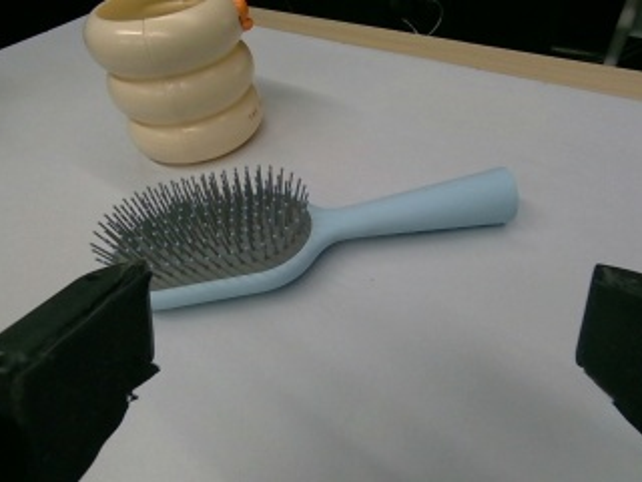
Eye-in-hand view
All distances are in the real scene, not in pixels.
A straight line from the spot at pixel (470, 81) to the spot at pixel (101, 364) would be 0.366 m long.
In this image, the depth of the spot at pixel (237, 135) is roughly 0.314 m.
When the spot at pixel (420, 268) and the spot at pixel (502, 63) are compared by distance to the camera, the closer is the spot at pixel (420, 268).
